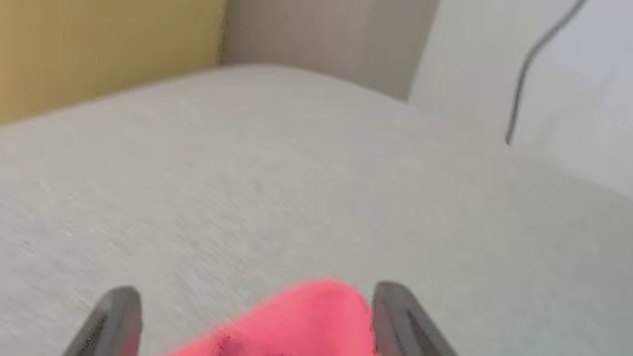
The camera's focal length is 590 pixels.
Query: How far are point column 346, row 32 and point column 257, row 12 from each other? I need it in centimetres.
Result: roughly 10.9 cm
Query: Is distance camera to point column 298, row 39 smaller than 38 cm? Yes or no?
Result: No
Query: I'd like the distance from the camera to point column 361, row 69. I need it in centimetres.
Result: Approximately 68.9 cm.
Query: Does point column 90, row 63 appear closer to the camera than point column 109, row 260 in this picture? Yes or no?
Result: No
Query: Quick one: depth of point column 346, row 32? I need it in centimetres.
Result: Around 67.5 cm.
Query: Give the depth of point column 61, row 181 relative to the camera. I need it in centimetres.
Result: Maybe 34.6 cm.
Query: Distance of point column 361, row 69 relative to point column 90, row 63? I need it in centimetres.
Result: Estimated: 29.8 cm.
